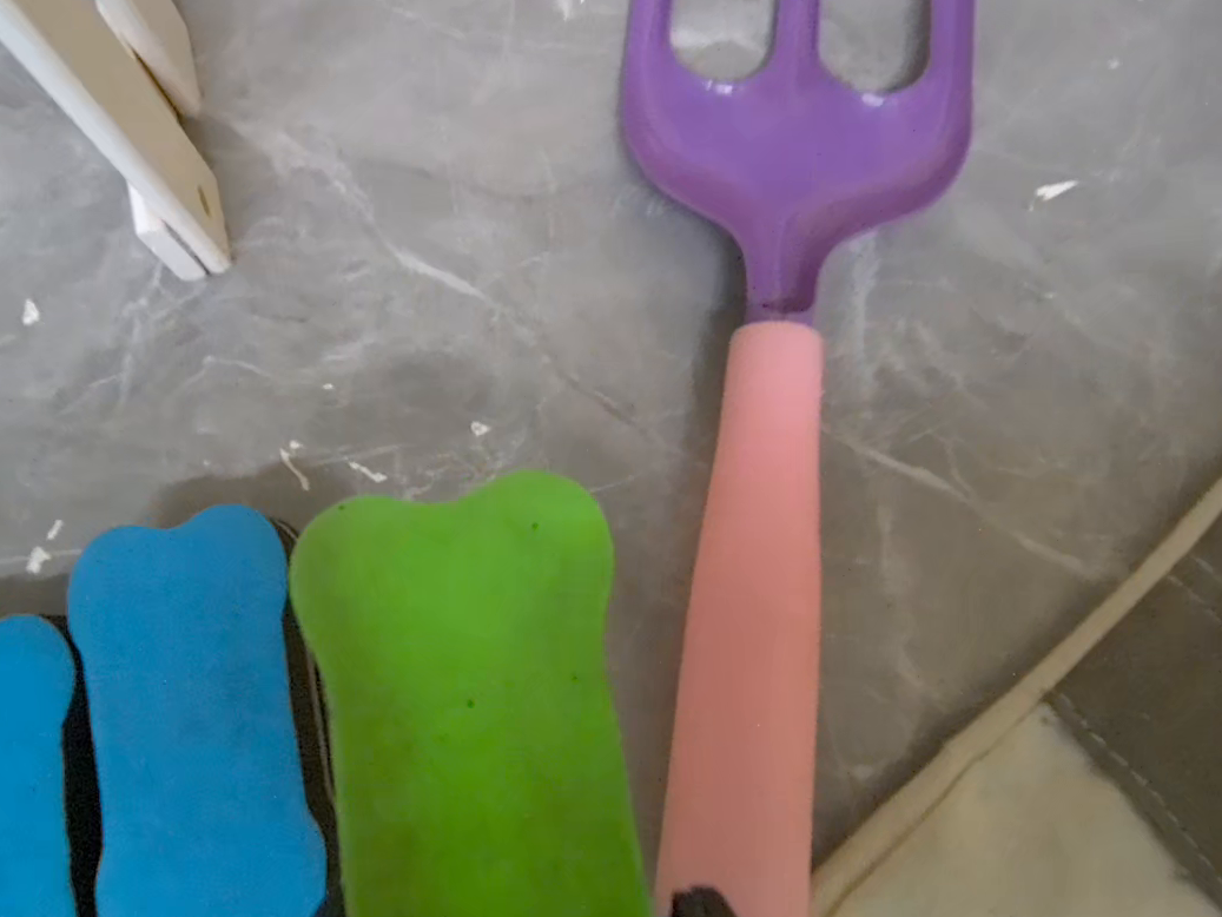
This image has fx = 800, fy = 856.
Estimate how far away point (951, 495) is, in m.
0.16
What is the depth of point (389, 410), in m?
0.17
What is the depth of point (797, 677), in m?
0.14
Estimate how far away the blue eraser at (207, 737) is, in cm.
14.3
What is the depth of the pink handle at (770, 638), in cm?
13.6
